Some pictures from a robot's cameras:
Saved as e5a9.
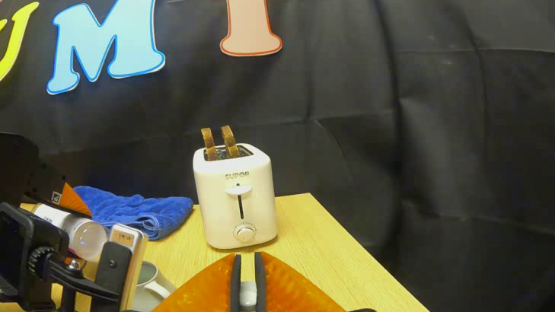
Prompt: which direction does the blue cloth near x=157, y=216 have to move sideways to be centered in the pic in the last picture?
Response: Right

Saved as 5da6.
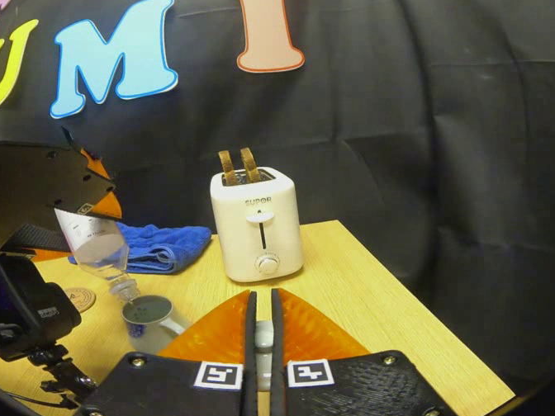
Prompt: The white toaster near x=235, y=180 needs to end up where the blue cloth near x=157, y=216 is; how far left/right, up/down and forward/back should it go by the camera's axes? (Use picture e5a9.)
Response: 15.1 cm left, then 9.4 cm down, then 7.5 cm forward

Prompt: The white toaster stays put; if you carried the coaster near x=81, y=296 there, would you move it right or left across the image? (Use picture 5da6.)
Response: Right

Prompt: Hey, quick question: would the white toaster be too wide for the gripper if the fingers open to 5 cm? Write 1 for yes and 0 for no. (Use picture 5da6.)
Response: 1

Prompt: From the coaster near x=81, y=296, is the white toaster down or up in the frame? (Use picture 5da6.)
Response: Up

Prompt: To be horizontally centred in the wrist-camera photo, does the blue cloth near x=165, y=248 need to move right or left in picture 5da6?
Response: Right

